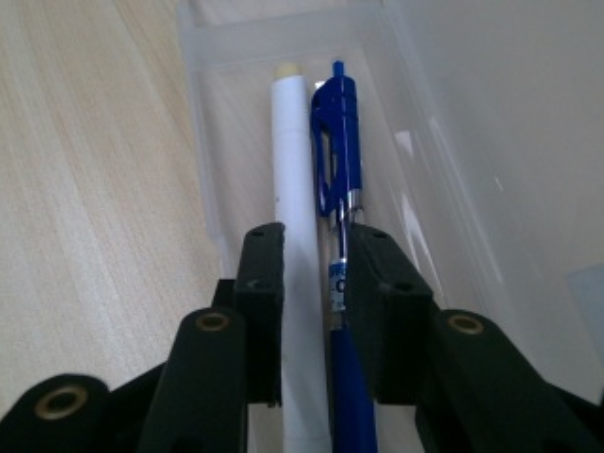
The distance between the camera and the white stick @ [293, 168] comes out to 0.132 metres.
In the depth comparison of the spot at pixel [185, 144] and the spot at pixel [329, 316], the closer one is the spot at pixel [329, 316].
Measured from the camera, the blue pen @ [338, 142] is 0.137 metres away.
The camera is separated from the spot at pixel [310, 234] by 0.127 metres.
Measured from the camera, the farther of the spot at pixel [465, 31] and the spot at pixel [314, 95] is the spot at pixel [465, 31].
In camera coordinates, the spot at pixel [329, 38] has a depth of 0.163 metres.
